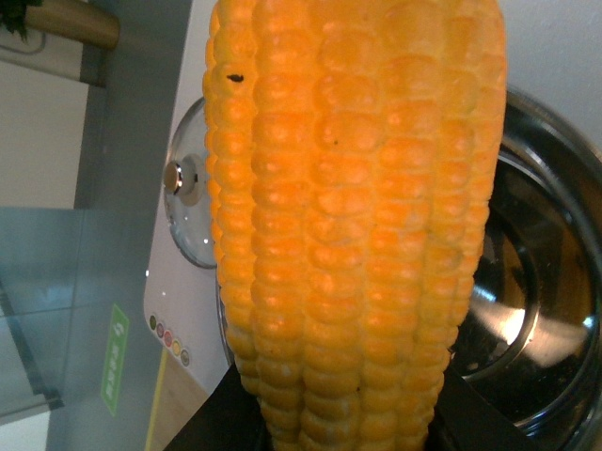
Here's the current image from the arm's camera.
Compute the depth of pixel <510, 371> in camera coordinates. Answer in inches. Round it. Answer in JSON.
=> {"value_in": 9}
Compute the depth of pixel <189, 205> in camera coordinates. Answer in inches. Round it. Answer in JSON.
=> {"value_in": 19}
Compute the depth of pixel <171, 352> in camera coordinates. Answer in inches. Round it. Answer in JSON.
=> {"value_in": 23}
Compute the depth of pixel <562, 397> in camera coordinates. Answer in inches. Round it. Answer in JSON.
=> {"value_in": 8}
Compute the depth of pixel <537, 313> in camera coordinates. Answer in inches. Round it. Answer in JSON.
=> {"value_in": 9}
